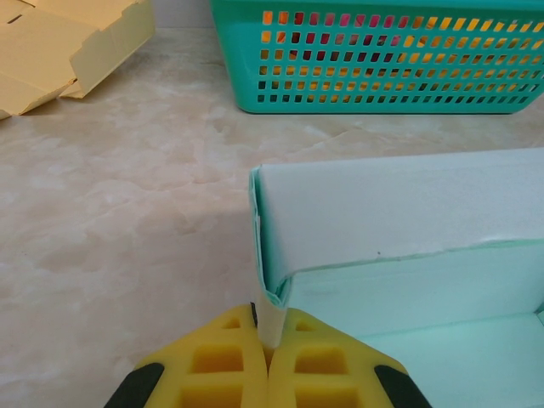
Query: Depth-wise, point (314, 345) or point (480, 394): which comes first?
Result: point (314, 345)
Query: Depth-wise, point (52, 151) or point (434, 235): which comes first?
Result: point (434, 235)
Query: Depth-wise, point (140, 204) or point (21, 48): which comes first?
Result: point (140, 204)
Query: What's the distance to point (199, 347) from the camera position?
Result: 70 mm
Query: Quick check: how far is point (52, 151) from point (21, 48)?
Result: 185 mm
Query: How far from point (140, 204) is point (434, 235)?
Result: 185 mm
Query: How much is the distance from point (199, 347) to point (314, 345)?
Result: 24 mm
